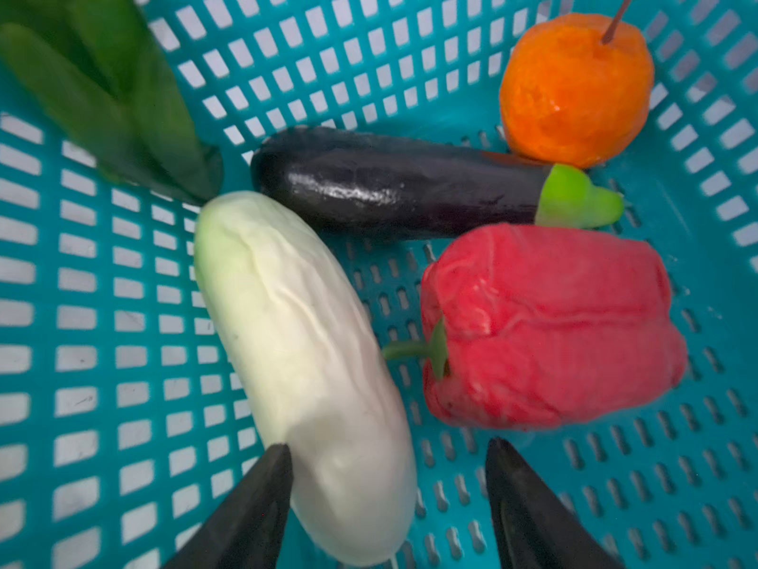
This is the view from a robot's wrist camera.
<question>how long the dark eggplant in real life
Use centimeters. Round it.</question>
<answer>16 cm</answer>
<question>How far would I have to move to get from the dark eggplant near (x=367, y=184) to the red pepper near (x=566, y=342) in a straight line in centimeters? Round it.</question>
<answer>9 cm</answer>
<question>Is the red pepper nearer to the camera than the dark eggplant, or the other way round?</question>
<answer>the red pepper</answer>
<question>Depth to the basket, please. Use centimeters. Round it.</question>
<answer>8 cm</answer>
